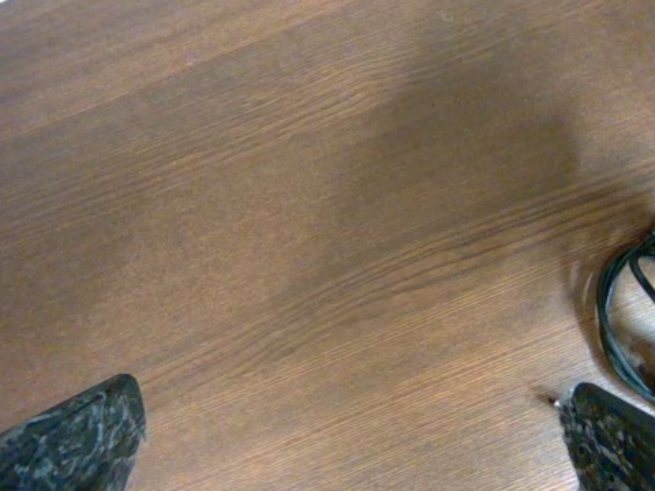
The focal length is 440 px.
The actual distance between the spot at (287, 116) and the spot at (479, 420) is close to 0.297 m.
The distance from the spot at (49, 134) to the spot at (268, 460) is 0.346 m.
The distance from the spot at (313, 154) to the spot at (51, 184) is 0.235 m.
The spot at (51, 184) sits 0.411 m from the camera.
